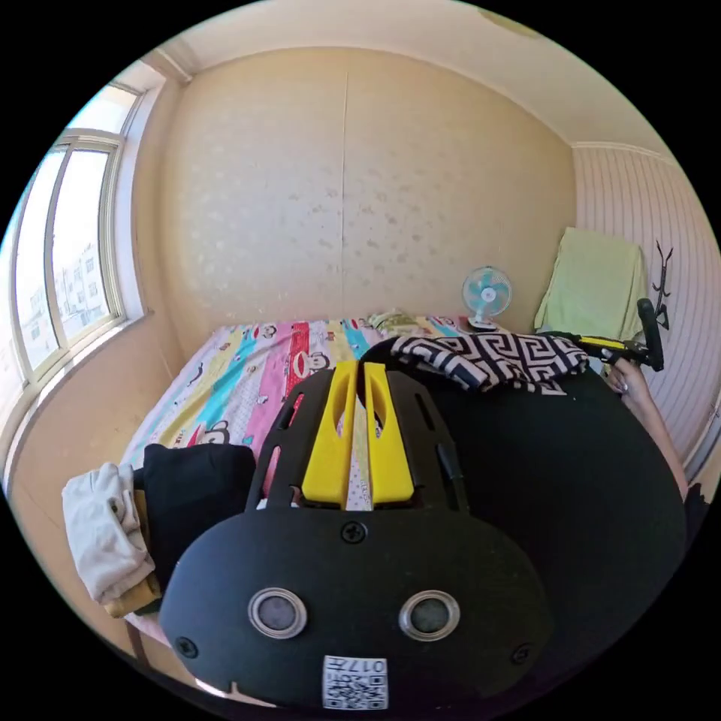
- Point (517, 306) closer than point (239, 391)? Reply YES or NO.
- NO
- If you measured from the camera, how much farther would point (440, 321) be than point (426, 227)? A rough figure will do.
- Roughly 0.3 meters.
- Give me the range from the camera to point (239, 497). A rough figure will do.
- Estimated at 0.4 meters.
- Camera distance of point (461, 314)? A rough figure will do.
- About 1.9 meters from the camera.
